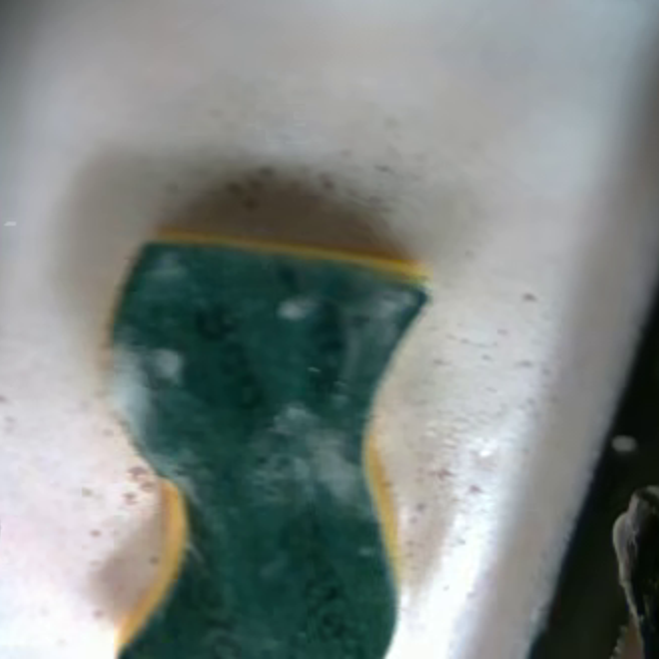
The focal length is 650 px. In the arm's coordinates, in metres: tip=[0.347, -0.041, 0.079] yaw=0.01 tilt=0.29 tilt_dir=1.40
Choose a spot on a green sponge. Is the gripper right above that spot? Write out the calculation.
Green sponge: pixel (258, 330)
Going straight down, the gripper lands at: (290, 402)
Error right in the picture: about -0.008 m
Error up in the picture: about 0.017 m
Picture right, in the arm's axes = (cos(yaw), sin(yaw)) = (cos(0.01), sin(0.01)) = (1.000, 0.010)
Picture up, in the arm's axes = (-sin(yaw), cos(yaw)) = (-0.010, 1.000)
Move = error right * picture right + error up * picture up = -0.008 * (1.000, 0.010) + 0.017 * (-0.010, 1.000) = (-0.008, 0.017) m
New position = tip + move = (0.347, -0.041) + (-0.008, 0.017) = (0.339, -0.024) m
Length of the move = sqrt((-0.008)^2 + 0.017^2) = 0.019 m
Lined up (within 0.02 m)? 0.019 < 0.02, so yes
